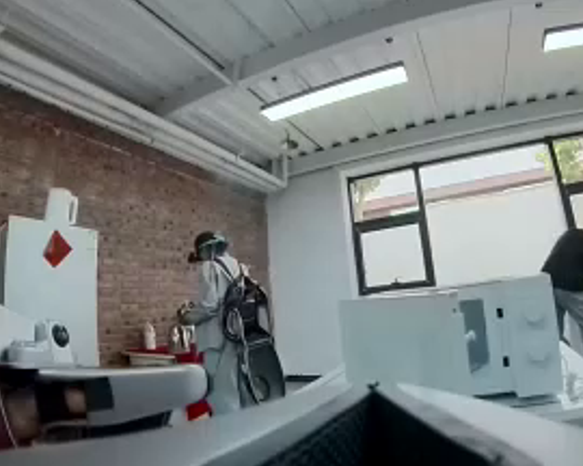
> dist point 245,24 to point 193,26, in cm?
36.6 cm
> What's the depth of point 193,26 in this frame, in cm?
210.3 cm
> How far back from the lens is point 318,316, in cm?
396.2 cm
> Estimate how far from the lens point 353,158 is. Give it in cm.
385.3 cm
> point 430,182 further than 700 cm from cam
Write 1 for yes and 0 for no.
0
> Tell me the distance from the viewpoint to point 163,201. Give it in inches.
122.7 in
